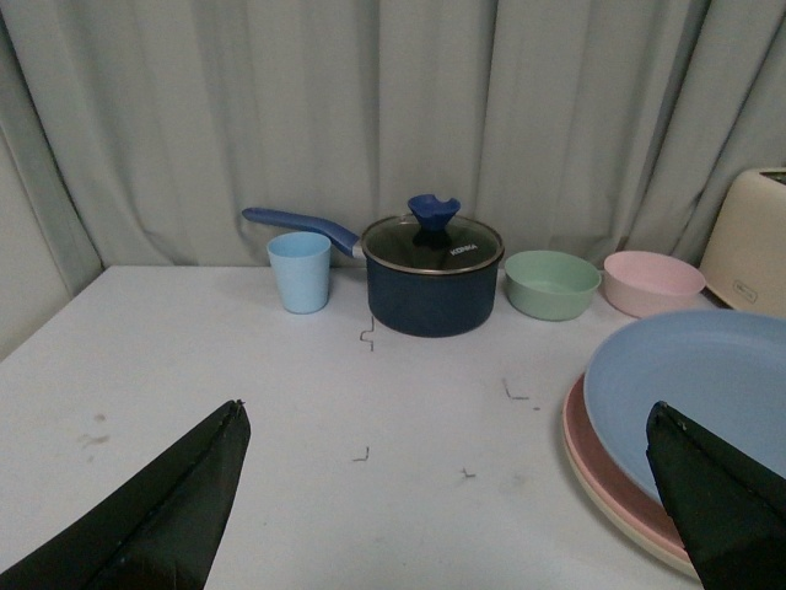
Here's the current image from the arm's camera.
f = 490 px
1. Right or left: which way to slide the gripper toward the pink plate at (634, 513)?
Right, I think.
2. Hand frame: the pink plate at (634, 513)'s up/down offset from the tool axis?
About 22.2cm down.
